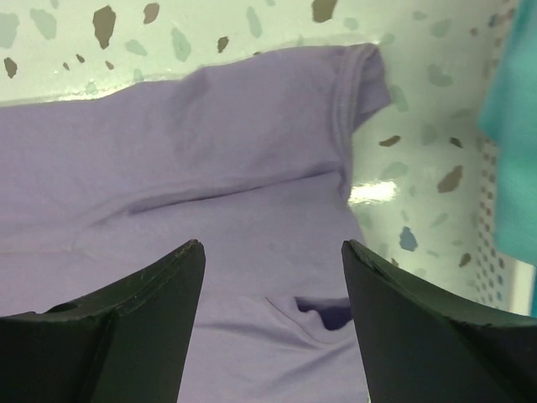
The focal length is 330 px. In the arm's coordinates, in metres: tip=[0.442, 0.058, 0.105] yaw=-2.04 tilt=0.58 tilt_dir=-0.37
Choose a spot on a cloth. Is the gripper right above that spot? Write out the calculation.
Cloth: pixel (508, 119)
Going straight down, the gripper lands at: (282, 191)
Error right in the picture: about 0.084 m
Error up in the picture: about 0.056 m
Picture right, in the arm's axes = (cos(yaw), sin(yaw)) = (cos(-2.04), sin(-2.04)) = (-0.452, -0.892)
Picture up, in the arm's axes = (-sin(yaw), cos(yaw)) = (0.892, -0.452)
Move = error right * picture right + error up * picture up = 0.084 * (-0.452, -0.892) + 0.056 * (0.892, -0.452) = (0.012, -0.100) m
Goal = tip + move = (0.442, 0.058) + (0.012, -0.100) = (0.454, -0.042) m
Length of the move = sqrt(0.012^2 + (-0.100)^2) = 0.101 m
Lined up (within 0.02 m)? 0.101 >= 0.02, so no
